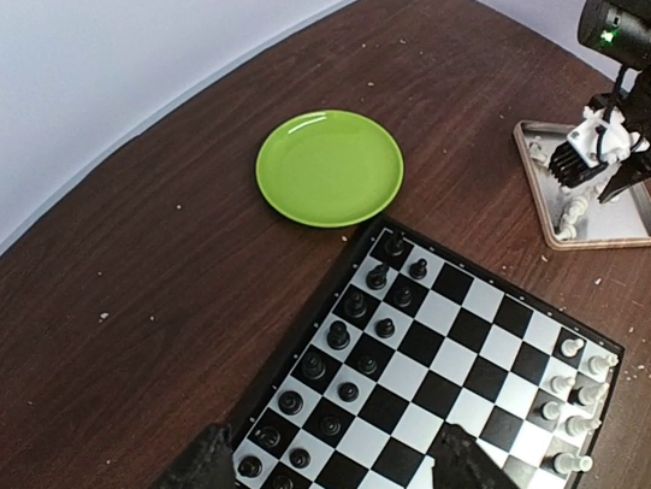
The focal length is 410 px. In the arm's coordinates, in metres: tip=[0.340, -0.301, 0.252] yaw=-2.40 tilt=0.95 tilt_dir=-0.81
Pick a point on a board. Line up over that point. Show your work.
Board: pixel (472, 357)
Where the gripper would land: (341, 449)
Gap right in the picture ≈ 0.110 m
Gap up in the picture ≈ 0.071 m
Picture right, in the arm's axes = (cos(yaw), sin(yaw)) = (cos(-2.40), sin(-2.40)) = (-0.737, -0.675)
Picture up, in the arm's axes = (-sin(yaw), cos(yaw)) = (0.675, -0.737)
Move = gap right · picture right + gap up · picture up = 0.110 · (-0.737, -0.675) + 0.071 · (0.675, -0.737) = (-0.033, -0.127) m
Target = tip + move = (0.340, -0.301) + (-0.033, -0.127) = (0.307, -0.428) m
Length of the move = √((-0.033)² + (-0.127)²) = 0.131 m
Already lined up (within 0.02 m)? 0.131 ≥ 0.02, so no
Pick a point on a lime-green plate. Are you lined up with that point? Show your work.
Lime-green plate: pixel (331, 166)
Where the gripper would land: (341, 449)
Gap right in the picture ≈ -0.009 m
Gap up in the picture ≈ 0.274 m
Picture right, in the arm's axes = (cos(yaw), sin(yaw)) = (cos(-2.40), sin(-2.40)) = (-0.737, -0.675)
Picture up, in the arm's axes = (-sin(yaw), cos(yaw)) = (0.675, -0.737)
Move = gap right · picture right + gap up · picture up = -0.009 · (-0.737, -0.675) + 0.274 · (0.675, -0.737) = (0.192, -0.196) m
Target = tip + move = (0.340, -0.301) + (0.192, -0.196) = (0.532, -0.497) m
Length of the move = √(0.192² + (-0.196)²) = 0.274 m
Lined up (within 0.02 m)? 0.274 ≥ 0.02, so no
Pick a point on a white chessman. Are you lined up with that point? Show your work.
White chessman: pixel (576, 425)
Where the gripper would land: (341, 449)
Gap right in the picture ≈ 0.203 m
Gap up in the picture ≈ 0.000 m
Picture right, in the arm's axes = (cos(yaw), sin(yaw)) = (cos(-2.40), sin(-2.40)) = (-0.737, -0.675)
Picture up, in the arm's axes = (-sin(yaw), cos(yaw)) = (0.675, -0.737)
Move = gap right · picture right + gap up · picture up = 0.203 · (-0.737, -0.675) + 0.000 · (0.675, -0.737) = (-0.150, -0.137) m
Target = tip + move = (0.340, -0.301) + (-0.150, -0.137) = (0.190, -0.438) m
Length of the move = √((-0.150)² + (-0.137)²) = 0.203 m
Lined up (within 0.02 m)? 0.203 ≥ 0.02, so no
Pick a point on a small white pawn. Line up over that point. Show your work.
Small white pawn: pixel (566, 461)
Where the gripper would land: (341, 449)
Gap right in the picture ≈ 0.187 m
Gap up in the picture ≈ -0.030 m
Picture right, in the arm's axes = (cos(yaw), sin(yaw)) = (cos(-2.40), sin(-2.40)) = (-0.737, -0.675)
Picture up, in the arm's axes = (-sin(yaw), cos(yaw)) = (0.675, -0.737)
Move = gap right · picture right + gap up · picture up = 0.187 · (-0.737, -0.675) + (-0.030) · (0.675, -0.737) = (-0.158, -0.104) m
Target = tip + move = (0.340, -0.301) + (-0.158, -0.104) = (0.182, -0.405) m
Length of the move = √((-0.158)² + (-0.104)²) = 0.189 m
Already lined up (within 0.02 m)? 0.189 ≥ 0.02, so no
